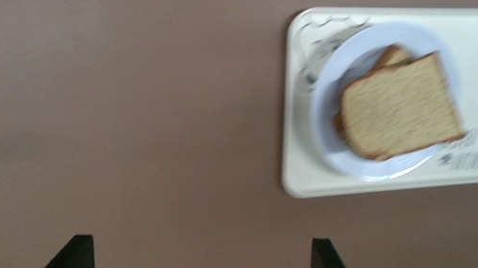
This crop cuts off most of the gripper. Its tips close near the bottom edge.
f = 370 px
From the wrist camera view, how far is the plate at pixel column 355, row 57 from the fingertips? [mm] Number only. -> 424
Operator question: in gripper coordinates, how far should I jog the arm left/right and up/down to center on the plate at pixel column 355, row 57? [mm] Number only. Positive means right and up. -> 189, 117
